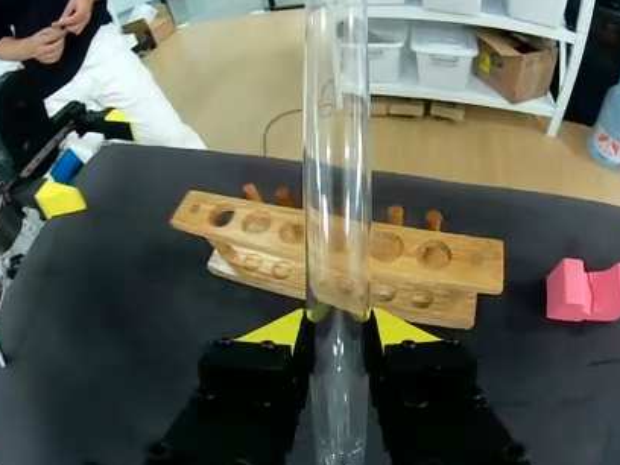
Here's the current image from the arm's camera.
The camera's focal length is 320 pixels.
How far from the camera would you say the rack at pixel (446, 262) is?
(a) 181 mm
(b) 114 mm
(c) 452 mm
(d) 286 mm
(a) 181 mm
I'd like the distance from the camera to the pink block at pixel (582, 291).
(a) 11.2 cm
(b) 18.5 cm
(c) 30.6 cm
(b) 18.5 cm
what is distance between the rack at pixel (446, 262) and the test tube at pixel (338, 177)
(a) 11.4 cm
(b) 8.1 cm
(a) 11.4 cm
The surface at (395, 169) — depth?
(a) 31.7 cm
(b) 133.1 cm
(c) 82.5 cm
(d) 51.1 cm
(b) 133.1 cm
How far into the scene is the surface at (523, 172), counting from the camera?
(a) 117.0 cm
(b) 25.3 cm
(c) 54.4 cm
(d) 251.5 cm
(a) 117.0 cm
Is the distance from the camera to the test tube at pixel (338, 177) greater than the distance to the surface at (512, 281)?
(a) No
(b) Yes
(a) No
